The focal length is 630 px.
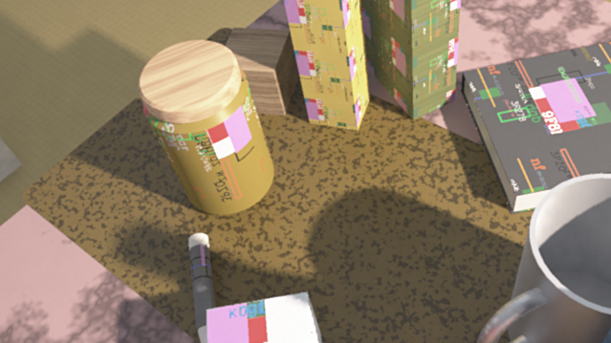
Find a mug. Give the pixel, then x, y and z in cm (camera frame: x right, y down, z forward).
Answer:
[598,261], at (19.3, 5.9, 40.8)

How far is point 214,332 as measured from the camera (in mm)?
372

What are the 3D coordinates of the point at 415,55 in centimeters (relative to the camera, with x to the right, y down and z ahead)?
(8.4, -8.9, 48.4)

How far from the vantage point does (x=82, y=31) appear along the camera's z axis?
6.625ft

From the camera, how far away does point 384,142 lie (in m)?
0.529

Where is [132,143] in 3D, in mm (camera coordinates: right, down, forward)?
(-156, -25, 572)

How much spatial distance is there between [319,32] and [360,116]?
101 mm

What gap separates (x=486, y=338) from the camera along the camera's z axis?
1.100ft

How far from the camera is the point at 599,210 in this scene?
36.9cm

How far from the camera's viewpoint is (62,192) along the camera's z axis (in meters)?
0.549

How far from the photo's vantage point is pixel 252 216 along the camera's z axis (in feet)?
1.650

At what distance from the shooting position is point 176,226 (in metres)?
0.508

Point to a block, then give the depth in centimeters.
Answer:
(266, 66), 53.1 centimeters

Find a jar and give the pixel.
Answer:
(207, 125)
